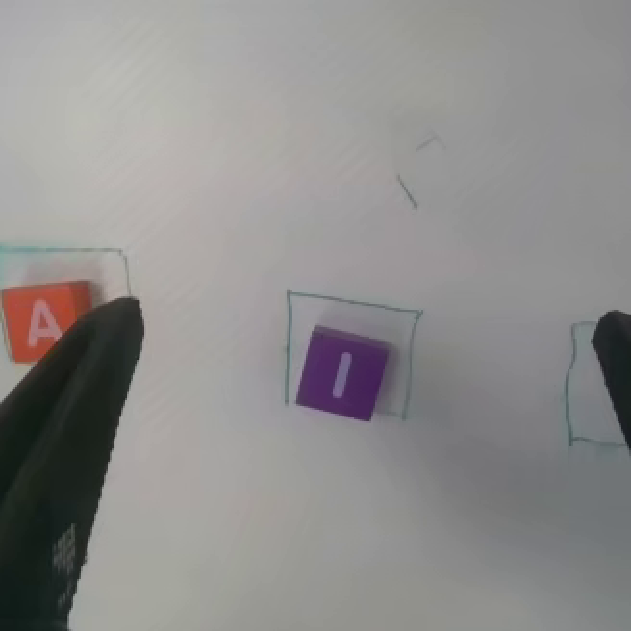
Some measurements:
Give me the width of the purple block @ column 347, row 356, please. ~30 millimetres
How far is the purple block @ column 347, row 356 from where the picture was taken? ~235 millimetres
